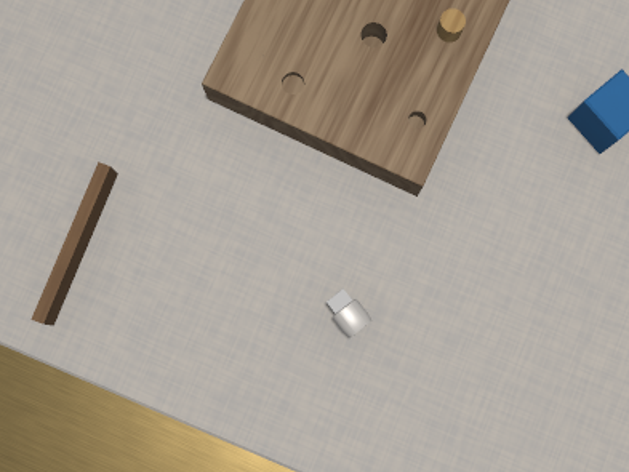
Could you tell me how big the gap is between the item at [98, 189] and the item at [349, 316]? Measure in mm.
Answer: ~157 mm
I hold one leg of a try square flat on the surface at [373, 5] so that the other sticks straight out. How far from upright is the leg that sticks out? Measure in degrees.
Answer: ~0 deg
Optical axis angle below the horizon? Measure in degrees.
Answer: ~80 deg
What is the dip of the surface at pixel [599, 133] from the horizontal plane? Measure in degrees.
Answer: ~90 deg
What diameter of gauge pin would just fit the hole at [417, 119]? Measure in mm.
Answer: ~12 mm
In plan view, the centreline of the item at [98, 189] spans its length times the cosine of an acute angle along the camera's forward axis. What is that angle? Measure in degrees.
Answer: ~22 deg
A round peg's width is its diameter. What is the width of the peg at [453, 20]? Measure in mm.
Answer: ~16 mm
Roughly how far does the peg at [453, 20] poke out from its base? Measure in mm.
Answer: ~13 mm
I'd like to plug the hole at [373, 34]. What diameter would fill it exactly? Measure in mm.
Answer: ~17 mm
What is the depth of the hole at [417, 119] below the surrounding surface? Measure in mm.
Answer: ~9 mm
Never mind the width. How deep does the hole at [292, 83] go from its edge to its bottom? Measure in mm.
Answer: ~5 mm
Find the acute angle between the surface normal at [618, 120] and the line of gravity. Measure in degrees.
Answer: ~1 deg
